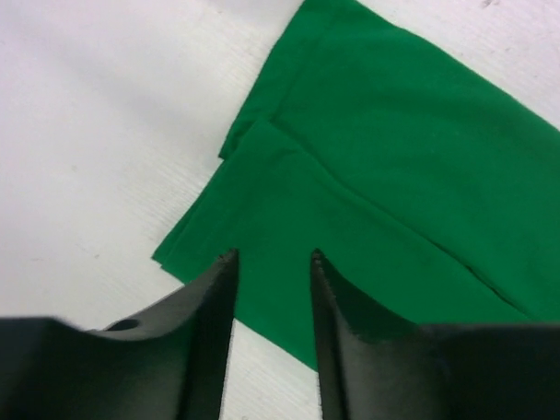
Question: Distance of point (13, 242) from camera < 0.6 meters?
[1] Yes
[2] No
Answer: [1] Yes

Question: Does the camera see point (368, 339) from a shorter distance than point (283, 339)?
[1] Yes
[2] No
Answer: [1] Yes

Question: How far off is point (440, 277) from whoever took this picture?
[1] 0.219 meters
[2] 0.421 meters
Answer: [1] 0.219 meters

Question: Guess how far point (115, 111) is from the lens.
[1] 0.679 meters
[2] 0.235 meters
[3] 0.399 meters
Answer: [2] 0.235 meters

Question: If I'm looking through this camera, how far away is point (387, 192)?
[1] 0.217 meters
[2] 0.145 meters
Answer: [1] 0.217 meters

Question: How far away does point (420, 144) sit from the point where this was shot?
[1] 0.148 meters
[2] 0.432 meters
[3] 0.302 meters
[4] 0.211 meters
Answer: [4] 0.211 meters

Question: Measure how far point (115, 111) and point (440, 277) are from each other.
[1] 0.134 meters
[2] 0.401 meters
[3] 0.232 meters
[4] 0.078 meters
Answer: [3] 0.232 meters

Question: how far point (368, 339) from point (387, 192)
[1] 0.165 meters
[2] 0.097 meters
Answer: [1] 0.165 meters

